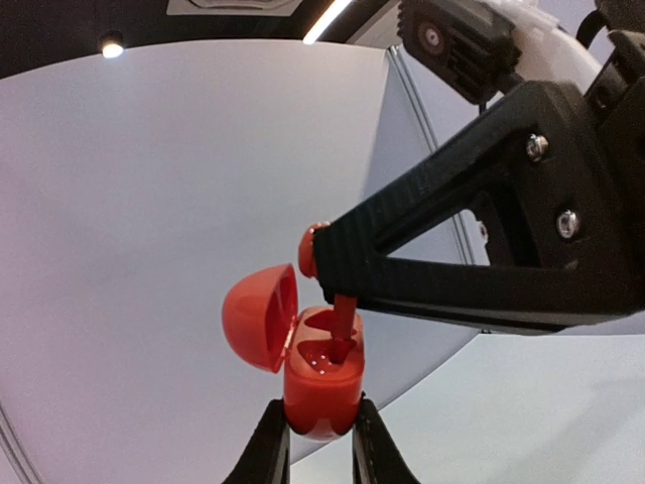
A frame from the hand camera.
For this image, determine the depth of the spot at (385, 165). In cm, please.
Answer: 86.7cm
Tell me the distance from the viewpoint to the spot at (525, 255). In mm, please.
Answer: 85mm
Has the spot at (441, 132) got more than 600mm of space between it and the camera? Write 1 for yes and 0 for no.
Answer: 1
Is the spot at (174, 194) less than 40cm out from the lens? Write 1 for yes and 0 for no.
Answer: 0
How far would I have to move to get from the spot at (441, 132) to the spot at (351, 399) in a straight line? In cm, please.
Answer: 99.4cm
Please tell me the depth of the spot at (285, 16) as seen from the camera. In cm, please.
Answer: 210.6cm
